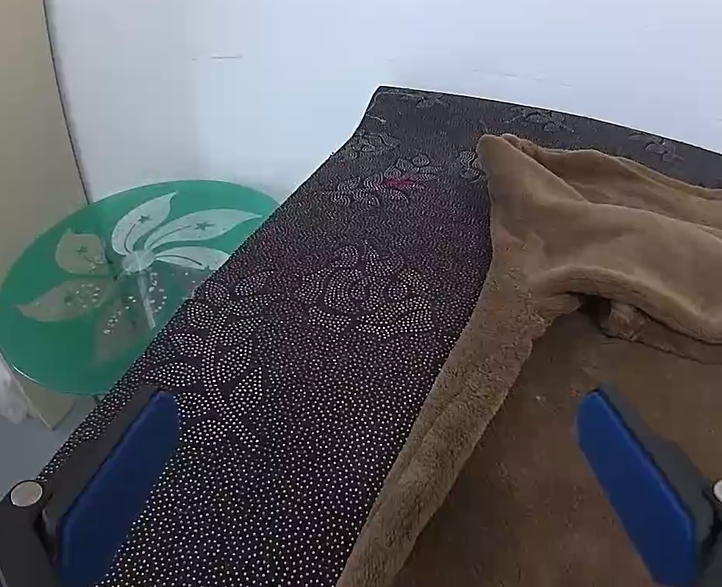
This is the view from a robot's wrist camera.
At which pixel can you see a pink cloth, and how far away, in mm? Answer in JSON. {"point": null, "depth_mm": null}
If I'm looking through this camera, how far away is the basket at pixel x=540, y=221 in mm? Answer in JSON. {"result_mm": null}
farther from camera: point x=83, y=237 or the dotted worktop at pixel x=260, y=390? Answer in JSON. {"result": "point x=83, y=237"}
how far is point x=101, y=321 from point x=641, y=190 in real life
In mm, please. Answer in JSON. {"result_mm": 638}
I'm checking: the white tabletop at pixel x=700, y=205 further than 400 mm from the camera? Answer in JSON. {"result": null}
